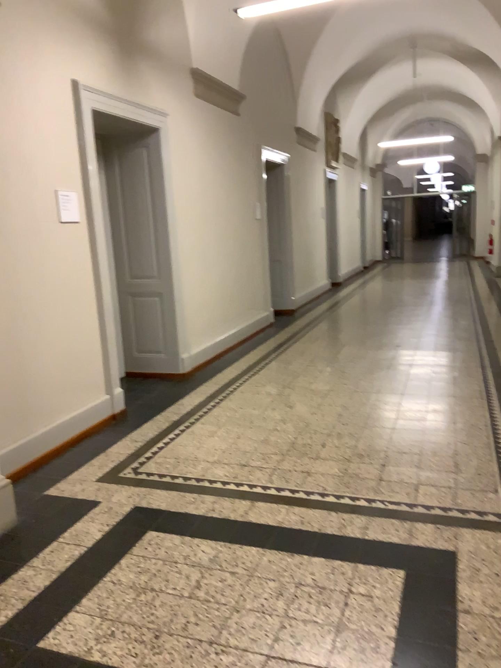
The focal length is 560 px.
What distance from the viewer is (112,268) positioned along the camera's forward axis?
4.34 metres

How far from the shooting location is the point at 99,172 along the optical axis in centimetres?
407

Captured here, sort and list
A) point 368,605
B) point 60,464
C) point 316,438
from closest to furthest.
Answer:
point 368,605, point 60,464, point 316,438

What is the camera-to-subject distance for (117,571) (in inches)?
93.7

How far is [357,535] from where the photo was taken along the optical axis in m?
2.58

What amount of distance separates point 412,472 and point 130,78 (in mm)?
3728

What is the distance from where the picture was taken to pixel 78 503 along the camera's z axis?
300 cm

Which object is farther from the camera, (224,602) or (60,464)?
(60,464)

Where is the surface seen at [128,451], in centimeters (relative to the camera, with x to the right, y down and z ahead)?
(-80, 82, 367)

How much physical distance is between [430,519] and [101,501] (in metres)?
1.71

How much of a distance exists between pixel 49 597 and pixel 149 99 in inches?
158

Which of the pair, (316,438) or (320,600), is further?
(316,438)

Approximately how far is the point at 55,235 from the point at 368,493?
253 cm

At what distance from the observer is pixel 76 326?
3889 millimetres

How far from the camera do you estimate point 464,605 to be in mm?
2078

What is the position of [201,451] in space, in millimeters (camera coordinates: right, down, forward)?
(-319, 821, 3656)

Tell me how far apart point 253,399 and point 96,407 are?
1.30 metres

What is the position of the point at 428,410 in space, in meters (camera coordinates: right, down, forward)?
(1.35, 0.63, 4.21)

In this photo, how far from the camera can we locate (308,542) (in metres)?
2.54

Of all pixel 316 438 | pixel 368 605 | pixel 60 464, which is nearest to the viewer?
pixel 368 605

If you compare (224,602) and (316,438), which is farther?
(316,438)

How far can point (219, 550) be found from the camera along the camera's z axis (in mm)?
2510

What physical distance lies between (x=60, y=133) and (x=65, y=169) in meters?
0.23
